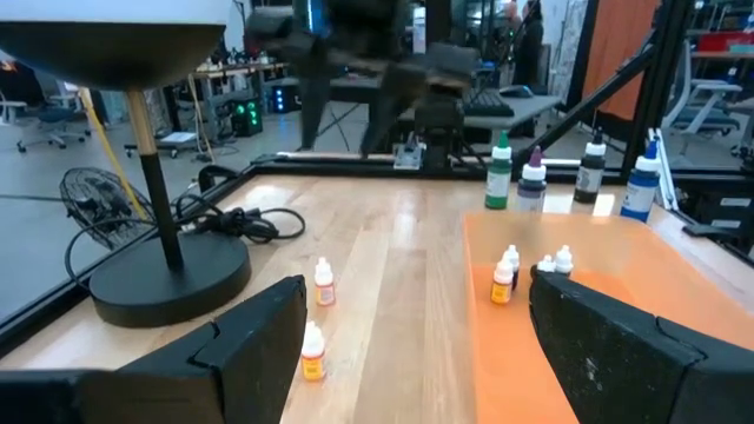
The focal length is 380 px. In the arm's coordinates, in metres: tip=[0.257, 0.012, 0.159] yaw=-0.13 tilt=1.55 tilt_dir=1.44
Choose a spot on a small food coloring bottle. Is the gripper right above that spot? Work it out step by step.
Small food coloring bottle: at (323, 270)
Spot straight below the gripper: below the picture
Offset right in the picture: about -0.067 m
Offset up in the picture: about 0.233 m
Picture right, in the arm's axes = (cos(yaw), sin(yaw)) = (cos(-0.13), sin(-0.13)) = (0.992, -0.130)
Picture up, in the arm's axes = (-sin(yaw), cos(yaw)) = (0.130, 0.992)
Move = offset right * picture right + offset up * picture up = -0.067 * (0.992, -0.130) + 0.233 * (0.130, 0.992) = (-0.036, 0.240) m
Target = tip + move = (0.257, 0.012) + (-0.036, 0.240) = (0.221, 0.252) m
Length of the move = sqrt((-0.036)^2 + 0.240^2) = 0.243 m
Lined up (within 0.02 m)? 0.243 >= 0.02, so no
